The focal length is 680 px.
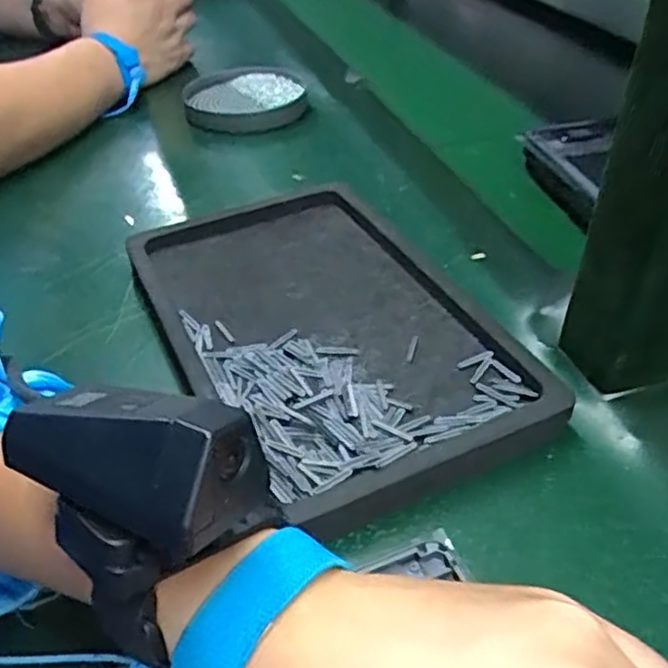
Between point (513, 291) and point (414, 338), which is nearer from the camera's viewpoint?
point (414, 338)

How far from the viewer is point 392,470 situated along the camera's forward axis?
28.7 cm

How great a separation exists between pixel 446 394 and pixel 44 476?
198mm

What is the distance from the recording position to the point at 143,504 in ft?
0.524

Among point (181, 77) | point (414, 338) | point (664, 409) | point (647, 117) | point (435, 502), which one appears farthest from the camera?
point (181, 77)

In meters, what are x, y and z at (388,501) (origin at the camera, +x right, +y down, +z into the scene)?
(0.022, 0.070, 0.283)

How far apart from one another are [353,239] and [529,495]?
208 millimetres

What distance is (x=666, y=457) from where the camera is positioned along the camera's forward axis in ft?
0.994

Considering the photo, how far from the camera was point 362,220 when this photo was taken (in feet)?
1.478

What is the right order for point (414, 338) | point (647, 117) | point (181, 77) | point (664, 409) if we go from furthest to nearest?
point (181, 77) > point (647, 117) > point (414, 338) > point (664, 409)

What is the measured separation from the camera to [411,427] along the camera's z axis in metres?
0.308

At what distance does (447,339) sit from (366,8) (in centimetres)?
64.9

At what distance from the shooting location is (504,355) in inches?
13.41

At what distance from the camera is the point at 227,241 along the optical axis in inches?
16.64

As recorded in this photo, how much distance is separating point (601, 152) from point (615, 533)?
0.339 meters

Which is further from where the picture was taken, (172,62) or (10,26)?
(10,26)

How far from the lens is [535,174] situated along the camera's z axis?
51.0cm

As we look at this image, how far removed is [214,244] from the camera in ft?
1.383

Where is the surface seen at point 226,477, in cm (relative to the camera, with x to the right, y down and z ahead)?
(-2.6, 3.4, 16.3)

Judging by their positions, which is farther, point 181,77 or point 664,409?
point 181,77

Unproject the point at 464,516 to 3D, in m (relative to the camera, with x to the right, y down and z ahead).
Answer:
(0.055, 0.077, 0.288)

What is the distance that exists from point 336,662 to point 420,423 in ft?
0.514

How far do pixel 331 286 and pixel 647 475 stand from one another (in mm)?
191
